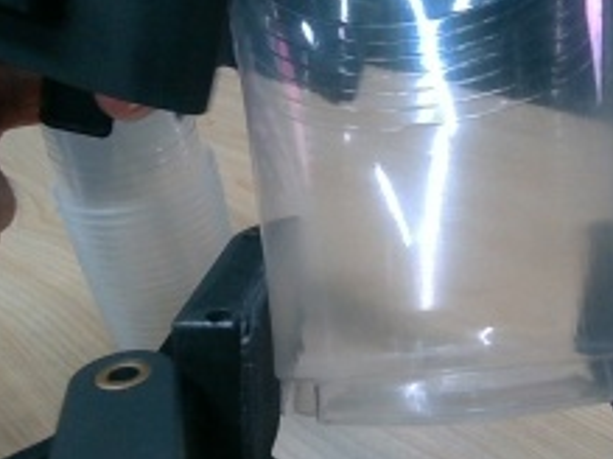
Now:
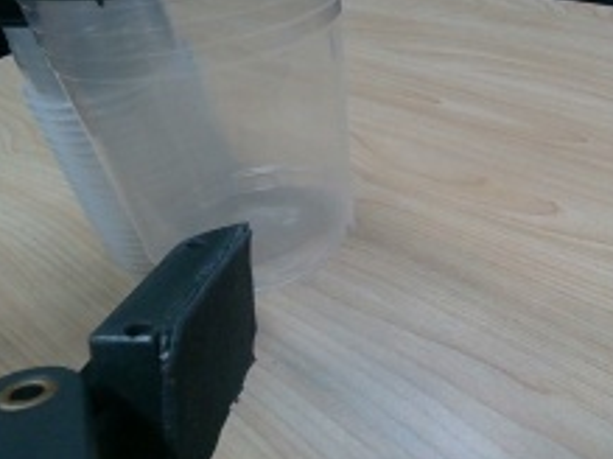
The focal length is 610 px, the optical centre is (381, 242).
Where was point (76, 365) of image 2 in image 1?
out of view
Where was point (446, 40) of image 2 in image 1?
hidden
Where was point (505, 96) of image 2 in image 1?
[502, 204]
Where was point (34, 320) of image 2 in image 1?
[36, 412]
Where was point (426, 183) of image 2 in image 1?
hidden
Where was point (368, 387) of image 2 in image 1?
out of view
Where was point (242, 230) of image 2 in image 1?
moved
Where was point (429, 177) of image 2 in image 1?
hidden
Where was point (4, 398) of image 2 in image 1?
on the gripper
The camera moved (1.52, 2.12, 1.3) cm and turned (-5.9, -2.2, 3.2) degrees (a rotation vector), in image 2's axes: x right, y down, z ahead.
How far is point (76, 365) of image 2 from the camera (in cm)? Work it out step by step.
Match in image 1: out of view, so can't triangulate
Estimated depth: about 24.9 cm
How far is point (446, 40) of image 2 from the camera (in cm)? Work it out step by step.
Match in image 1: hidden, so can't triangulate
Estimated depth: about 45.9 cm
